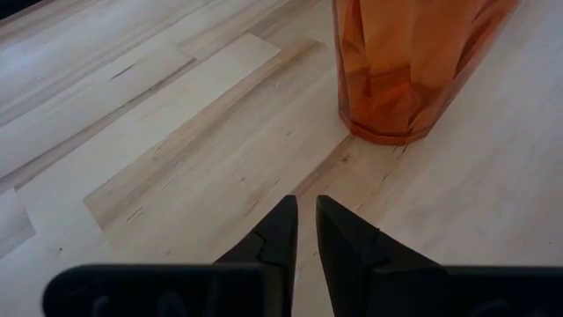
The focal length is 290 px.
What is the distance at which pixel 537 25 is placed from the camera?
0.214m

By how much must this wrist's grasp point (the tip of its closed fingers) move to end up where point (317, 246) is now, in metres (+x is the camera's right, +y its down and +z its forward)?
(0.007, 0.023, 0.033)

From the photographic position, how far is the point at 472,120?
17.4 cm

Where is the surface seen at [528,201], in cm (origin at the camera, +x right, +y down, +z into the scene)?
(12.6, 2.0, 14.5)

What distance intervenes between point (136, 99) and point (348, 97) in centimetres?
15.9

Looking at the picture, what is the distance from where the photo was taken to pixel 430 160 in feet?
0.533

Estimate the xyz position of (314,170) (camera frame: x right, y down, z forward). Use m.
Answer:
(0.018, 0.005, 0.167)

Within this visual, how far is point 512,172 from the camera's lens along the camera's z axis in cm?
15.4

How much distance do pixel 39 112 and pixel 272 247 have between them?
0.247 meters

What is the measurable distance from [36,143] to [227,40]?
0.532 feet

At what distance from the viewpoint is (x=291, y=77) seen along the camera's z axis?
0.211 meters

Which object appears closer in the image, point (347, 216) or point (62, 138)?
point (347, 216)

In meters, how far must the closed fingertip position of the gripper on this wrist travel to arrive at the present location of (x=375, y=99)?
0.069

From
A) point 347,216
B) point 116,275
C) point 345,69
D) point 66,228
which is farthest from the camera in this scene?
point 66,228

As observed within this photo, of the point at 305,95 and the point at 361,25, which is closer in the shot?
the point at 361,25

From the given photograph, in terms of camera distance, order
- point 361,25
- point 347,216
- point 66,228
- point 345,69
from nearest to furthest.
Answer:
point 347,216
point 361,25
point 345,69
point 66,228

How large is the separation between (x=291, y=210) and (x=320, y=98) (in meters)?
0.125

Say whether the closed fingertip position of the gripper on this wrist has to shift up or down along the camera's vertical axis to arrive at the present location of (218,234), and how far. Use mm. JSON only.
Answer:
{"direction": "down", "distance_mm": 20}

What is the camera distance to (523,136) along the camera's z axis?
16.5cm

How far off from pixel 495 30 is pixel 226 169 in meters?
0.144

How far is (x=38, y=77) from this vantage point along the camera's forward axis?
240 millimetres

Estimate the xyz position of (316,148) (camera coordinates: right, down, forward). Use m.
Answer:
(0.020, -0.008, 0.175)

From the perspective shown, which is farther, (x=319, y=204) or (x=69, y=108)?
(x=69, y=108)

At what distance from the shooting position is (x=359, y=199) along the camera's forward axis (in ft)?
0.505

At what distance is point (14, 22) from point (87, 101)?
0.579ft

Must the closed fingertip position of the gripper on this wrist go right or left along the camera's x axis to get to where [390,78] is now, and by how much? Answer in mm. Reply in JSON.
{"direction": "right", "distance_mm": 38}

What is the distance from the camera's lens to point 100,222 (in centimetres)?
16.2
